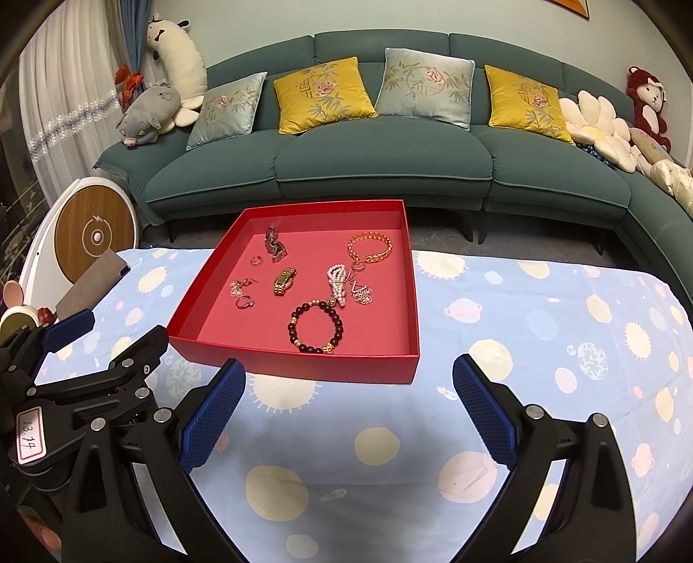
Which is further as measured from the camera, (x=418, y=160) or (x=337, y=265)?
(x=418, y=160)

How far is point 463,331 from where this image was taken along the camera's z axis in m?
0.245

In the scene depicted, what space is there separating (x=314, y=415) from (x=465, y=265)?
0.243 metres

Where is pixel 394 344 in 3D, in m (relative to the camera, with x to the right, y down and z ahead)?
(0.045, 0.060, 0.244)

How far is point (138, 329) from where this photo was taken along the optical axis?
0.926 feet

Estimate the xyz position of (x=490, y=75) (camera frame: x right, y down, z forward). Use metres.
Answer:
(0.670, -0.963, 0.830)

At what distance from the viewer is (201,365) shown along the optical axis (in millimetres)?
242

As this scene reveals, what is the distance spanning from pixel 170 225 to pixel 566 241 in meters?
1.938

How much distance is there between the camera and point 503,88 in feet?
2.595

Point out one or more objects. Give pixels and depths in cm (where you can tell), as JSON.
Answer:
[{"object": "shallow red tray", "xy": [303, 368], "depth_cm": 20.9}, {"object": "gold chain bracelet", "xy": [368, 236]}, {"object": "dark bead bracelet", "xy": [293, 334]}, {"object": "silver watch", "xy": [274, 246], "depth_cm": 36.2}, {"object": "gold watch", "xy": [284, 280], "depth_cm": 30.6}, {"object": "pearl strand", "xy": [337, 282]}]

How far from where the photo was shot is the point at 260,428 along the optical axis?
194mm

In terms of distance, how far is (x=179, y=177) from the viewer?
2.836ft

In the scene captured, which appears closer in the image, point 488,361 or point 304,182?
point 488,361

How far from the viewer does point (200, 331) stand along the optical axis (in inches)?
10.75

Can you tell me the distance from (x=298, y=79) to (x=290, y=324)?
1.182 m

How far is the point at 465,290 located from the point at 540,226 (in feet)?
3.487

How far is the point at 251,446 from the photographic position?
18.2 centimetres

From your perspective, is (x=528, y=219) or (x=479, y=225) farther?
(x=528, y=219)
